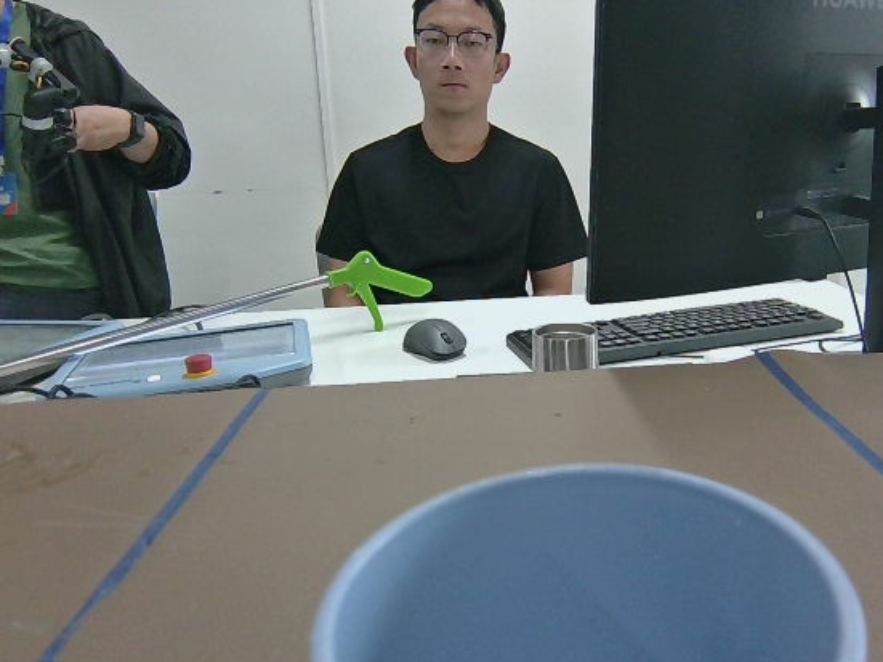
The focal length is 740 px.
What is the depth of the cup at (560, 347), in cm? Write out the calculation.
Real span ≈ 5.5 cm
Edge pixels: (532, 347), (596, 347)
Apparent span = 596 - 532 = 64 px
Distance = focal length · real span / apparent span = 740 · 5.5 / 64 = 63.6 cm
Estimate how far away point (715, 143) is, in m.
0.661
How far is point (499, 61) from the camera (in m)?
1.330
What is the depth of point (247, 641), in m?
0.298
